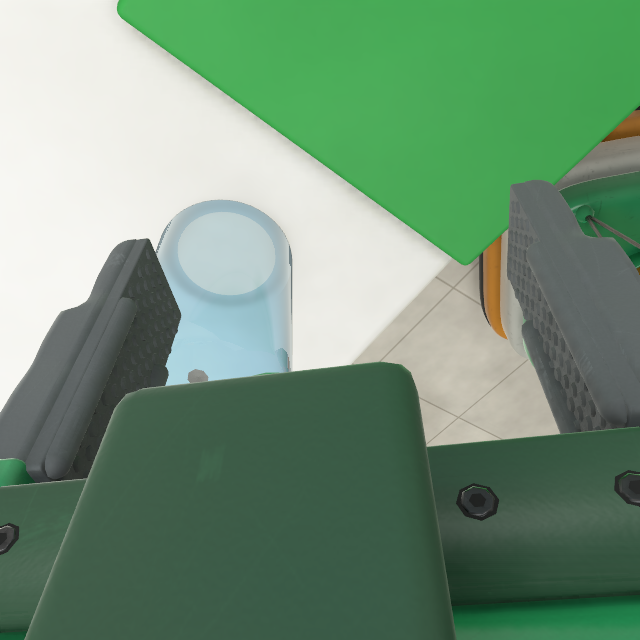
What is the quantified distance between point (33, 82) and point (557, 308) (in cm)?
24.2

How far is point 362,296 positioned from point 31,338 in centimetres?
19.5

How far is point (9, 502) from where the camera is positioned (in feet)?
0.259

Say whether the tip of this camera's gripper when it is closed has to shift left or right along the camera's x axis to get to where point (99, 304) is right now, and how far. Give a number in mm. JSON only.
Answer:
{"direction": "left", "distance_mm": 54}

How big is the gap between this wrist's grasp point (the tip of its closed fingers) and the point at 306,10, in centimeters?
12.1

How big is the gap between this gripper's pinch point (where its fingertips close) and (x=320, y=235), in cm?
14.4

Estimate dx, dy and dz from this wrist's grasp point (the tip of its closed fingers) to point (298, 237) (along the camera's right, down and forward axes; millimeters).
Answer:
(-14, -25, 142)

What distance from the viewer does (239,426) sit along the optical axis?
0.173 feet

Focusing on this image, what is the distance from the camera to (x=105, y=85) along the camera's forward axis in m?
0.249

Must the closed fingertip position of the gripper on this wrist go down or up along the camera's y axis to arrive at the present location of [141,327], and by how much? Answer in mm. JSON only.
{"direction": "down", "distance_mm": 20}

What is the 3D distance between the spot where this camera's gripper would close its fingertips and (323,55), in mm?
117

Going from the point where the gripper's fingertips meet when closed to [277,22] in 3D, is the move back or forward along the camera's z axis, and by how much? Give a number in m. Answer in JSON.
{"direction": "forward", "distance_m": 0.067}

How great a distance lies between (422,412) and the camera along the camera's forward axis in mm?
1635

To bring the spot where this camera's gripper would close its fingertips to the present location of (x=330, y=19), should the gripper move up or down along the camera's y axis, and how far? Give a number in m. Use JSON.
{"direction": "up", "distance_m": 0.100}

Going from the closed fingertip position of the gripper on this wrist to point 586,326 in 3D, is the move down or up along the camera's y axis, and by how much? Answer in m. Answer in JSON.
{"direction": "down", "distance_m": 0.019}

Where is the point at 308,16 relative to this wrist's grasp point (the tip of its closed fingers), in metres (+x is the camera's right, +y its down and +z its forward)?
(-0.008, -0.101, 0.066)

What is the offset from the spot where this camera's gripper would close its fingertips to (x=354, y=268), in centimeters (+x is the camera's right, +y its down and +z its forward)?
(1.6, -1.0, 15.5)

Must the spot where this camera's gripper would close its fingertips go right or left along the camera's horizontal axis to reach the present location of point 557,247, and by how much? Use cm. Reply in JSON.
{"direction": "right", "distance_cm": 4.6}

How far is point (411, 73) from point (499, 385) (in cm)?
144.7

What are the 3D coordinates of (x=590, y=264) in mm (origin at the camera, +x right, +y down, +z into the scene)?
(53, -11, 111)
